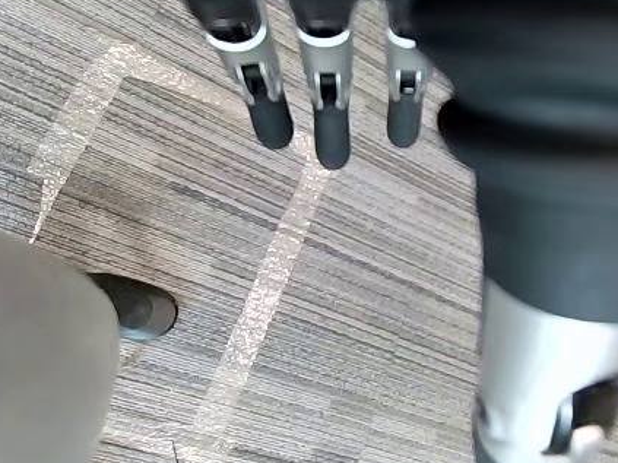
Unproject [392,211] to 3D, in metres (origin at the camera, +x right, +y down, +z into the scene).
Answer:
(0.123, -0.031, 0.635)

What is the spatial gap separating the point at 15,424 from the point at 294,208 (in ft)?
1.408

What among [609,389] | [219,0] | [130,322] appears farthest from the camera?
[130,322]

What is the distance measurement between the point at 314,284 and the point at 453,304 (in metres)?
0.222

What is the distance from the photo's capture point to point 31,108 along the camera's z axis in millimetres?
531

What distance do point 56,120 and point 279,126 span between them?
0.460 meters

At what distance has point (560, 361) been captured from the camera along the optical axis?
62 mm

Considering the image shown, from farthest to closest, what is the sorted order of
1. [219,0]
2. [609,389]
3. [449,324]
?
1. [449,324]
2. [219,0]
3. [609,389]

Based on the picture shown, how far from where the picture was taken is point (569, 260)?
0.054 meters

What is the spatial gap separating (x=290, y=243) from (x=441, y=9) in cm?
54.3

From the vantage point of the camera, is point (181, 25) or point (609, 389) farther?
point (181, 25)

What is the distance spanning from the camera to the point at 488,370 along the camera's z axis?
73 mm

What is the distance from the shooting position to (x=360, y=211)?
621 mm

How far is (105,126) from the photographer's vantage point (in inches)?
21.54

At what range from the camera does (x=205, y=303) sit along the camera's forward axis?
560 millimetres

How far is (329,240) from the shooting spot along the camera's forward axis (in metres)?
0.606

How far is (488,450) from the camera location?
7.7 cm

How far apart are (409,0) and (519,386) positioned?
0.061 m

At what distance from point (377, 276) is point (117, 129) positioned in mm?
369

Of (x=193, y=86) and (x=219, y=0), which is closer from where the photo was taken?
(x=219, y=0)

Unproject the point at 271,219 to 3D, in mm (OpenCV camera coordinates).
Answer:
(-46, -16, 588)

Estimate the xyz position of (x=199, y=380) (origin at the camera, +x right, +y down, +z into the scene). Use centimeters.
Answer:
(-12.6, 17.6, 55.3)

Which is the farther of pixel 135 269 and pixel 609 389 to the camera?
pixel 135 269
